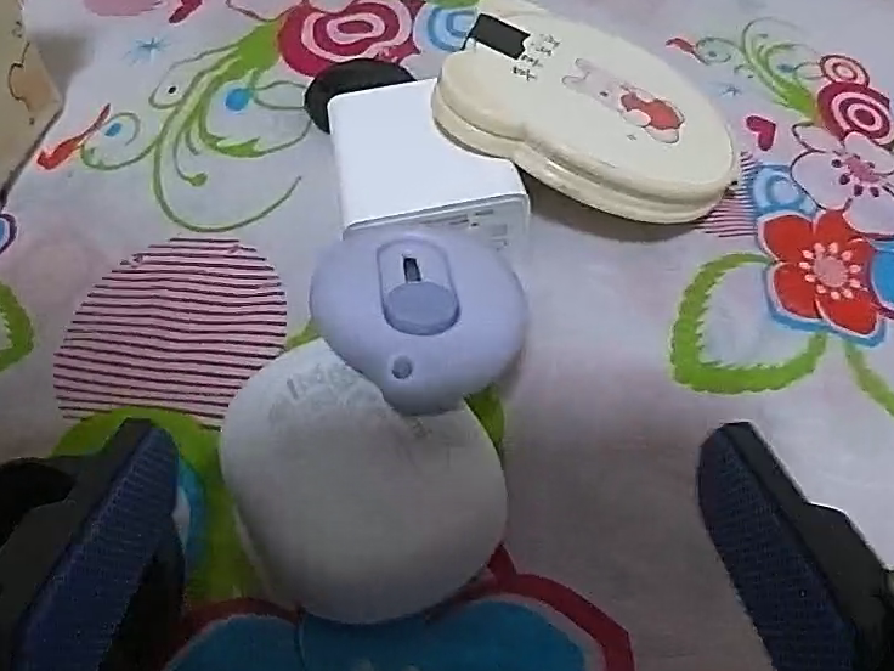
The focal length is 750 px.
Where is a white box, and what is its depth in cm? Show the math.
Position in the image: (425, 164)
Edges: (338, 185), (508, 161)
Apparent span = sqrt((508 - 338)^2 + (185 - 161)^2) = 172 px
Physical span ≈ 3.6 cm
Distance from the camera = focal length * physical span / apparent span = 750 * 3.6 / 172 = 15.7 cm
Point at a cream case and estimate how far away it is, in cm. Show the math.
Position in the image: (589, 110)
Edges: (461, 50), (730, 185)
Apparent span = sqrt((730 - 461)^2 + (185 - 50)^2) = 301 px
Physical span ≈ 7.0 cm
Distance from the camera = focal length * physical span / apparent span = 750 * 7.0 / 301 = 17.4 cm
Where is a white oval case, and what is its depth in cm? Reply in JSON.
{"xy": [371, 492], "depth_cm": 11.5}
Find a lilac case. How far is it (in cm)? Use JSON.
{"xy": [419, 310], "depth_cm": 12.4}
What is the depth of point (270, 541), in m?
0.116
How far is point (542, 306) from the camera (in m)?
0.162
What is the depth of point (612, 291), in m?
0.164
